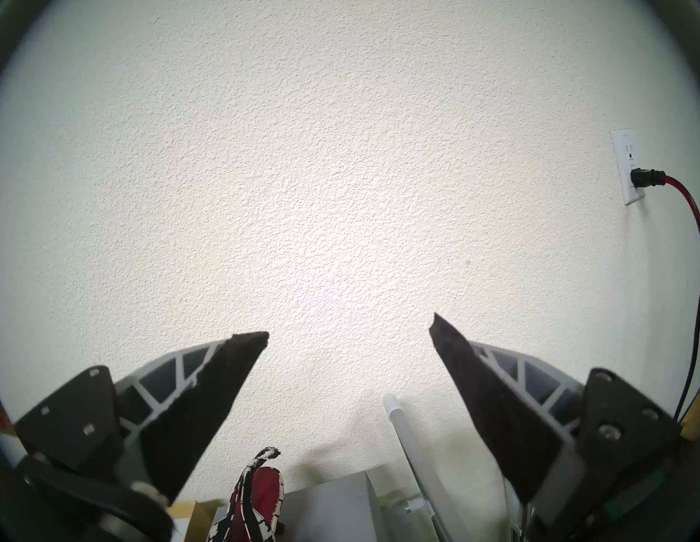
Is pixel x=405, y=489 located more distant from the camera compared to pixel x=392, y=397? (yes/no) Answer: yes
Find how much deeper pixel x=386, y=433 is than pixel x=348, y=3 in this image. Measure in centimetres. Answer: roughly 7.8 cm
Give me the range from the camera to pixel x=334, y=31. Measure in centimetres. Answer: roughly 25.0 cm
distance from camera to pixel x=172, y=277, in centimetres? Answer: roughly 26.6 cm
Taking depth into account, what's the distance between pixel x=172, y=277 and pixel x=408, y=523, in centimetres? Answer: roughly 41.4 cm
I'm wondering how far pixel x=348, y=3 is from pixel x=386, y=433. Measure in centimetres. Answer: roughly 50.7 cm
